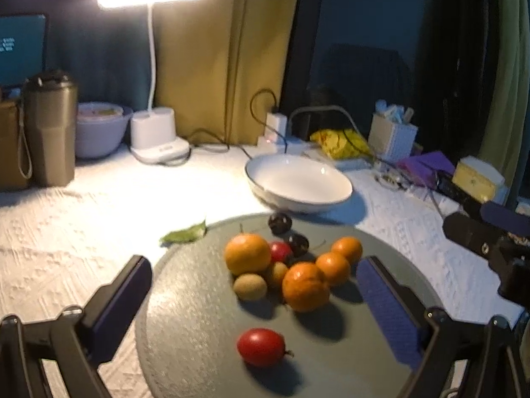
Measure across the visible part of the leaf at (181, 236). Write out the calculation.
Physical size ≈ 5.6 cm
Opposite edges: (160, 244), (207, 228)
Size in the image = sqrt((207 - 160)^2 + (244 - 228)^2) = 50 px
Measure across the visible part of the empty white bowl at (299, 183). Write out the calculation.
Physical size ≈ 17.1 cm
Opposite edges: (245, 176), (352, 193)
Size in the image = sqrt((352 - 245)^2 + (193 - 176)^2) = 108 px
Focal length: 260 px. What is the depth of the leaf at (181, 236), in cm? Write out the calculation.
Distance = focal length * physical size / size in the image = 260 * 5.6 / 50 = 29.1 cm
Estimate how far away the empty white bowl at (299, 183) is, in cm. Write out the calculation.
Distance = focal length * physical size / size in the image = 260 * 17.1 / 108 = 41.2 cm
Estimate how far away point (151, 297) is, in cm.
19.9
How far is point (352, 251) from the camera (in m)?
0.255
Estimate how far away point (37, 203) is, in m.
0.265
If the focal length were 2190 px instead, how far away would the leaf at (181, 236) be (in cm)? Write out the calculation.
Distance = focal length * physical size / size in the image = 2190 * 5.6 / 50 = 245.3 cm
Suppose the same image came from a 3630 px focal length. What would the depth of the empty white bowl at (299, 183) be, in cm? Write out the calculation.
Distance = focal length * physical size / size in the image = 3630 * 17.1 / 108 = 574.8 cm
